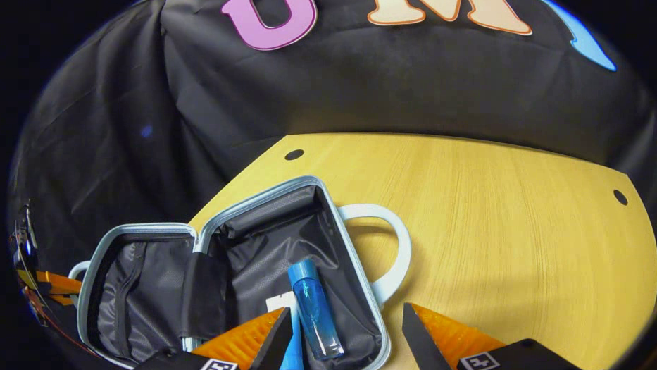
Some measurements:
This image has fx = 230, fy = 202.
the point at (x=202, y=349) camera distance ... 7 cm.
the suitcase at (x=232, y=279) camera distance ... 29 cm.
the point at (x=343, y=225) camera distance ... 27 cm.
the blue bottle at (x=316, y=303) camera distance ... 21 cm.
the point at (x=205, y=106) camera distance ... 80 cm.
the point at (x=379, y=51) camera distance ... 43 cm.
